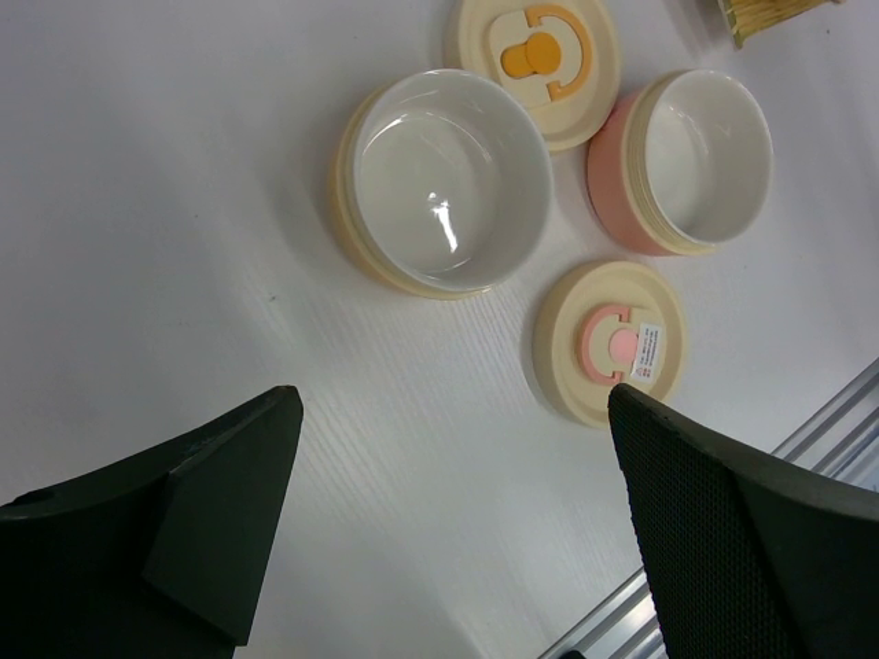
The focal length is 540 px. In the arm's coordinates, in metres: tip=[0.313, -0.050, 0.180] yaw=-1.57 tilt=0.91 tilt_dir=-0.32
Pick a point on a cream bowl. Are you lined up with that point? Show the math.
Cream bowl: pixel (447, 180)
Where the gripper would land if it went straight down: (344, 360)
Offset right in the picture ≈ 0.058 m
Offset up in the picture ≈ 0.103 m
Picture right, in the arm's axes = (cos(yaw), sin(yaw)) = (cos(-1.57), sin(-1.57)) = (0.001, -1.000)
Picture up, in the arm's axes = (-sin(yaw), cos(yaw)) = (1.000, 0.001)
Move = offset right × picture right + offset up × picture up = 0.058 × (0.001, -1.000) + 0.103 × (1.000, 0.001) = (0.103, -0.058) m
New position = tip + move = (0.313, -0.050) + (0.103, -0.058) = (0.416, -0.108) m
Distance to move = √(0.103² + (-0.058)²) = 0.118 m
Lined up (within 0.02 m)? 0.118 ≥ 0.02, so no
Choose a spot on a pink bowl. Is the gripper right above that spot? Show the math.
Pink bowl: pixel (687, 157)
Where the gripper would land if it went straight down: (344, 360)
Offset right in the picture ≈ 0.240 m
Offset up in the picture ≈ 0.137 m
Picture right, in the arm's axes = (cos(yaw), sin(yaw)) = (cos(-1.57), sin(-1.57)) = (0.001, -1.000)
Picture up, in the arm's axes = (-sin(yaw), cos(yaw)) = (1.000, 0.001)
Move = offset right × picture right + offset up × picture up = 0.240 × (0.001, -1.000) + 0.137 × (1.000, 0.001) = (0.137, -0.240) m
New position = tip + move = (0.313, -0.050) + (0.137, -0.240) = (0.450, -0.290) m
Distance to move = √(0.137² + (-0.240)²) = 0.276 m
Lined up (within 0.02 m)? 0.276 ≥ 0.02, so no
